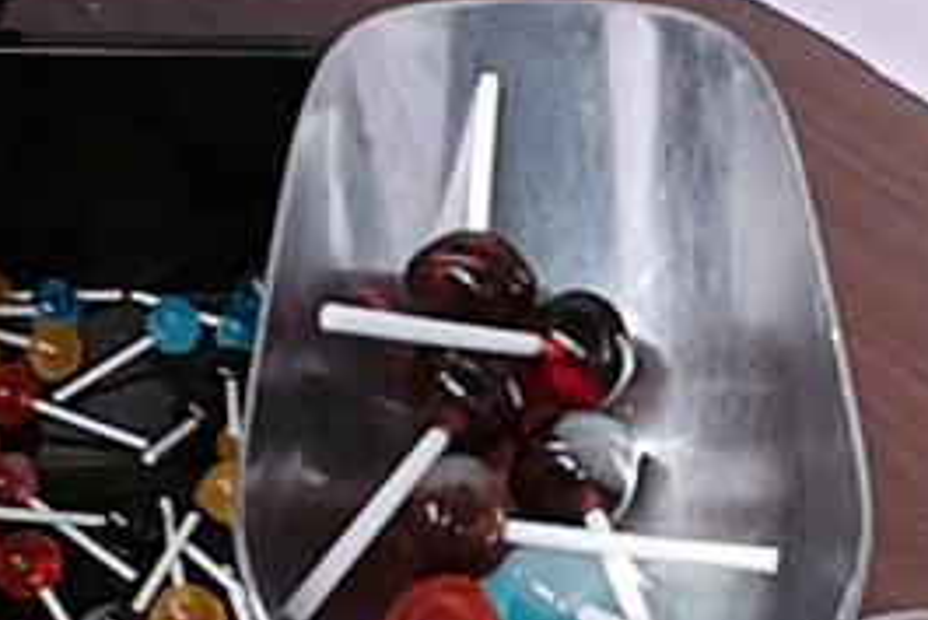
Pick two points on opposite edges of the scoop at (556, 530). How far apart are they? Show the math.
Physical span ≈ 5.7 cm
Edges: (243, 513), (865, 548)
Apparent span = sqrt((865 - 243)^2 + (548 - 513)^2) = 623 px
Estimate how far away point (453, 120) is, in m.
0.146
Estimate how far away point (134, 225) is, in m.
0.290
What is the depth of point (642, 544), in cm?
11.5
